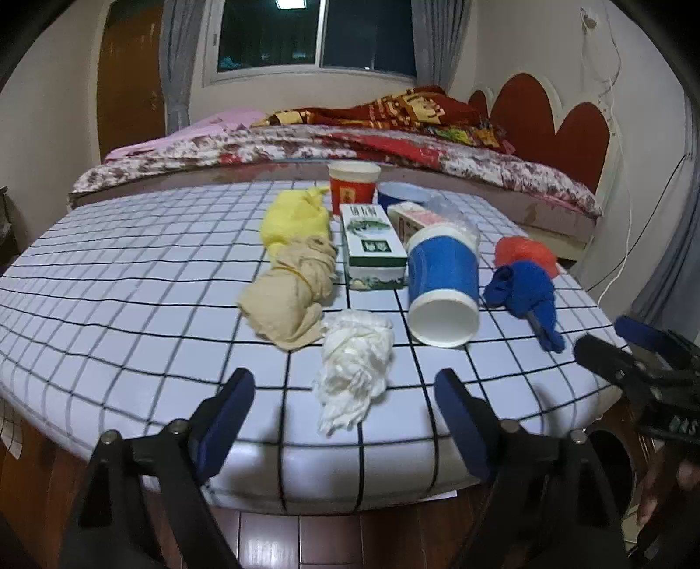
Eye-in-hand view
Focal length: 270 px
depth check: the green box at 372,245 beyond the yellow cloth at 293,215?
No
how far away is the crumpled white tissue at 355,372 from the camera in this shot
Tell me briefly.
Roughly 0.141 m.
Pick the nearer of the bed at 394,149 and the checked tablecloth at 131,285. Tell me briefly.
Should be the checked tablecloth.
How far is the tipped blue paper cup at 442,280 located from the point at 497,97? Tell me briefly.
Looks like 1.876 m.
From the camera's point of view, which is nearer: the beige cloth at 289,293 or the upright red cup at 353,184? Answer in a sentence.
The beige cloth is closer.
